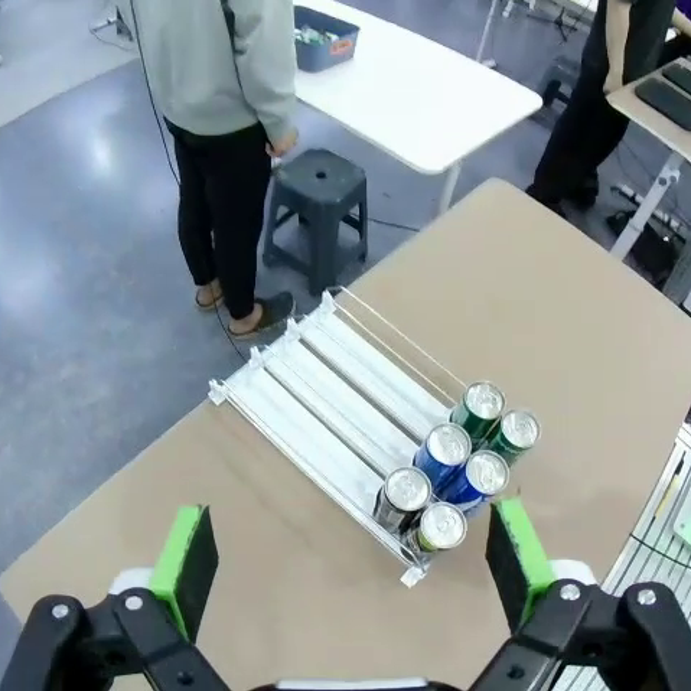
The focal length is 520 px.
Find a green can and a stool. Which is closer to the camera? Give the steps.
Green can: at (481, 407), depth: about 59.9 cm
Stool: at (319, 186), depth: about 166.3 cm
Compare the depths: 59.9 < 166.3
Answer: green can
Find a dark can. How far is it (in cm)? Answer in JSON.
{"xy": [403, 496], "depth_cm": 55.0}
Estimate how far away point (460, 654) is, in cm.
56.9
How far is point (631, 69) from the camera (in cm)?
159.3
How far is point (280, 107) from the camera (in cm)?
101.4
